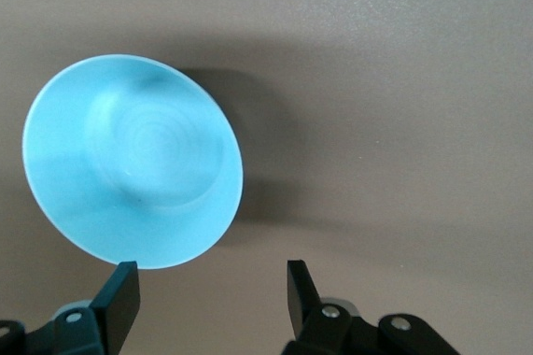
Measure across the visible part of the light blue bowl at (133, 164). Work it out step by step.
Actual span ≈ 12.5 cm
Edges: (51, 80), (214, 243)
Span in the image = √((214 − 51)² + (243 − 80)²) = 231 px
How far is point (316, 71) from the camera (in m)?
0.213
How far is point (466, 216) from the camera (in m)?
0.228
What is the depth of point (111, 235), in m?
0.232
